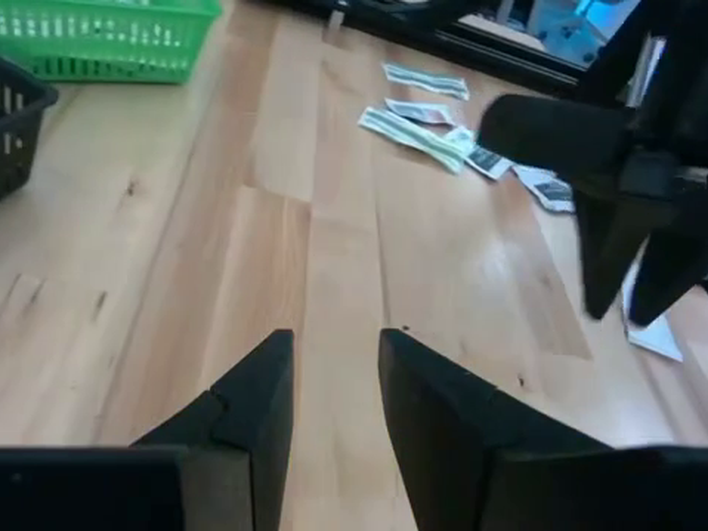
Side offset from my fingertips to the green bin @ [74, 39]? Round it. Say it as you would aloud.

Left: fourteen centimetres

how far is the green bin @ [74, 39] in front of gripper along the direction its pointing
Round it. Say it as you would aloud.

Twenty-two centimetres

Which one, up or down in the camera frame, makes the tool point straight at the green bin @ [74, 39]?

Up

